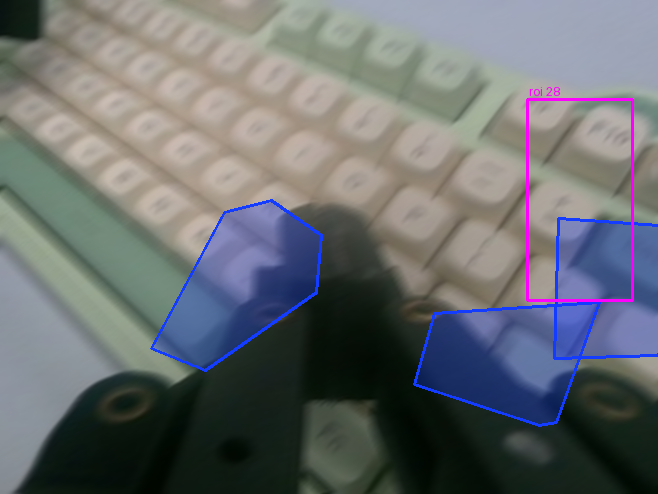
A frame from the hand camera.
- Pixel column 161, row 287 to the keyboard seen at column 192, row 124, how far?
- Measured in 3D, the distance from pixel column 161, row 287 to the keyboard seen at column 192, row 124 is 2.4 inches.
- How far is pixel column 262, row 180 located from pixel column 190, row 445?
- The distance separating pixel column 262, row 180 and pixel column 190, row 445 is roughly 3.7 inches.
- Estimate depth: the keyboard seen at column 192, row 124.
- The keyboard seen at column 192, row 124 has a depth from the camera of 5.8 inches.
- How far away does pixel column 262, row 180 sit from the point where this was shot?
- The depth at pixel column 262, row 180 is 5.2 inches.
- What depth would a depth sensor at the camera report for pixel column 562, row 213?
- Measured from the camera, pixel column 562, row 213 is 4.5 inches away.
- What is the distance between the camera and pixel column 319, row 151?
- Pixel column 319, row 151 appears at a camera distance of 5.2 inches.
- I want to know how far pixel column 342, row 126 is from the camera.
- The camera is separated from pixel column 342, row 126 by 5.3 inches.
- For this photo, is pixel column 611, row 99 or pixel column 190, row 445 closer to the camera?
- Comparing pixel column 611, row 99 with pixel column 190, row 445, the nearer to the camera is pixel column 190, row 445.
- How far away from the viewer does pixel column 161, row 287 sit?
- Seen from the camera, pixel column 161, row 287 lies at a depth of 4.6 inches.
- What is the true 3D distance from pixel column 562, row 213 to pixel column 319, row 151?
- The real-world distance between pixel column 562, row 213 and pixel column 319, row 151 is approximately 2.6 inches.
